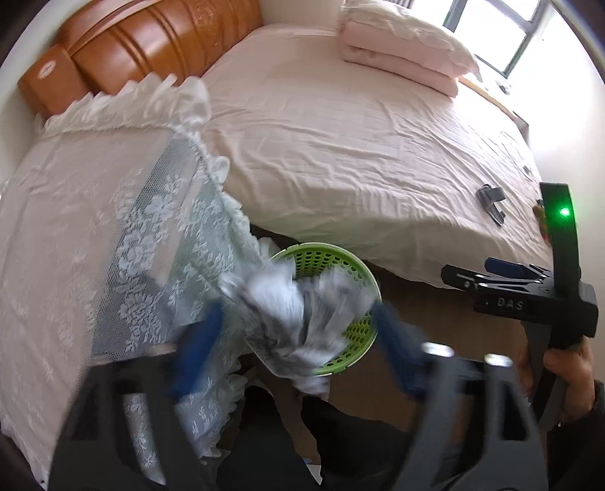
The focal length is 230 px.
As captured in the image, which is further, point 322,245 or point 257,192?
point 257,192

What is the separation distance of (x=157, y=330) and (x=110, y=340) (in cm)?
6.6

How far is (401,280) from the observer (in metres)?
0.99

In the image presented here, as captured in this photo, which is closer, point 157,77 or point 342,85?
point 157,77

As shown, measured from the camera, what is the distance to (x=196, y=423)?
319 mm

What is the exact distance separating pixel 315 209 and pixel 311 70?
2.300 ft

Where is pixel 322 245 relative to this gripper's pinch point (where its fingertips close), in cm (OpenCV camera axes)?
(4.9, -3.6, 34.3)

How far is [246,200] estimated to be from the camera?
1.850ft

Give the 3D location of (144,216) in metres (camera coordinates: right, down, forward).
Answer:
(-0.150, -0.028, 0.191)

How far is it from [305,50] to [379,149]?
758mm

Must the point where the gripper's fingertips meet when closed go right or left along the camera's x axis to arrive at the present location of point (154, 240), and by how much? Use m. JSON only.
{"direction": "left", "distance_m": 0.139}

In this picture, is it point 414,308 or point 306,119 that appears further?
point 414,308

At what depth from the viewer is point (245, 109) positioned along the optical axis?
0.66 meters

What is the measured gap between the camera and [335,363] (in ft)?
1.39

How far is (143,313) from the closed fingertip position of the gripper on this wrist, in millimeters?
173

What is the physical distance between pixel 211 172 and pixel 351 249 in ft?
1.43

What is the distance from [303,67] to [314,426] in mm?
1316

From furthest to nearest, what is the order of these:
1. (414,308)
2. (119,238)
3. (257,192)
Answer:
(414,308) > (257,192) > (119,238)

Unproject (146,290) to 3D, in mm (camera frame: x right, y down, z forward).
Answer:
(-150, 44, 193)

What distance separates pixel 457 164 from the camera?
2.138ft

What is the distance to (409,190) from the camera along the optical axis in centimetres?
57.7

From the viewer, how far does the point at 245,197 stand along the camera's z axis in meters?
0.56

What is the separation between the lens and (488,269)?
21.6 cm

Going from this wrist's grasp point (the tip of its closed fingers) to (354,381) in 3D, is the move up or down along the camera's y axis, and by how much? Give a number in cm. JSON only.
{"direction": "down", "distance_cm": 54.7}

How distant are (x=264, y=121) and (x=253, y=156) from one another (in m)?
0.16

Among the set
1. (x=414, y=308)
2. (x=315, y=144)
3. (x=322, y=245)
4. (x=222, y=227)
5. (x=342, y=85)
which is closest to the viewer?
(x=222, y=227)

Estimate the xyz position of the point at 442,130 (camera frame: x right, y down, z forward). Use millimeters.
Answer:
(574, -458, 714)
